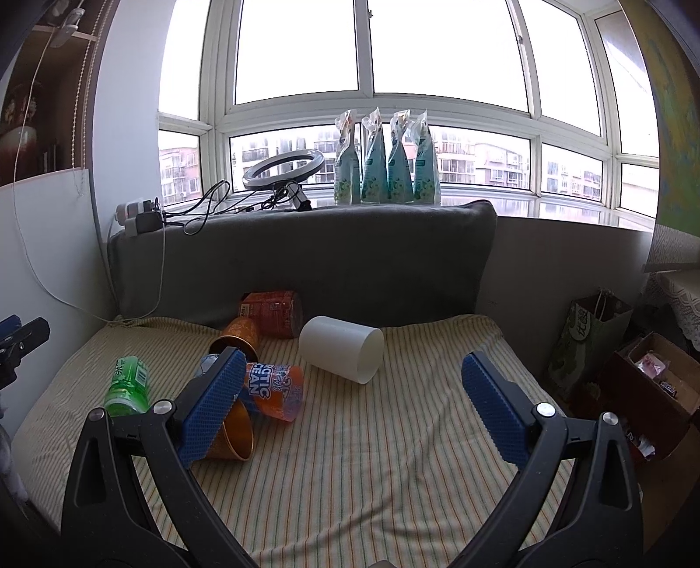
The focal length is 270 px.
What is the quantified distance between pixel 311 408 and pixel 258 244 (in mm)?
284

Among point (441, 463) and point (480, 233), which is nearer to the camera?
point (441, 463)

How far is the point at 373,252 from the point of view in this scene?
454mm

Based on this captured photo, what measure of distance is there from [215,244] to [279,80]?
100.9 centimetres

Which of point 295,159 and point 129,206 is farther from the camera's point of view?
point 295,159

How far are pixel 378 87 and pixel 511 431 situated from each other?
1.317m

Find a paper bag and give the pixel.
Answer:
(586, 336)

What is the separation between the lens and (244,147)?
1108 millimetres

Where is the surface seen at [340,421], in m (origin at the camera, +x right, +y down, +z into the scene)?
(-0.013, 0.163, 0.272)

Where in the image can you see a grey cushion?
(306, 257)

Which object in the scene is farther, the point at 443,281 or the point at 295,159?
the point at 295,159

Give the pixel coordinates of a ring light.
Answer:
(284, 168)

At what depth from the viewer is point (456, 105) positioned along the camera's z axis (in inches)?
39.34

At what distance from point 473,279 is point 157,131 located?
100.1cm

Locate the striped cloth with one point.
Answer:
(372,458)

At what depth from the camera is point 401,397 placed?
0.301 metres

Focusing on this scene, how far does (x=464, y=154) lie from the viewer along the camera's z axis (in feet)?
3.667

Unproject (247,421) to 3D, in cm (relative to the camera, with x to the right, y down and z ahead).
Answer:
(-11.2, 15.5, 24.2)

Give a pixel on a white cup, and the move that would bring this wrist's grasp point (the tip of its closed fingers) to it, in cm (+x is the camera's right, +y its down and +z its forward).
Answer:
(343, 348), offset (-1.2, 4.8, 18.2)

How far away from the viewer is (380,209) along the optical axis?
0.440 metres

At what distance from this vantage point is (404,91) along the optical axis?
3.333ft

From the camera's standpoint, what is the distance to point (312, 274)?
18.17 inches
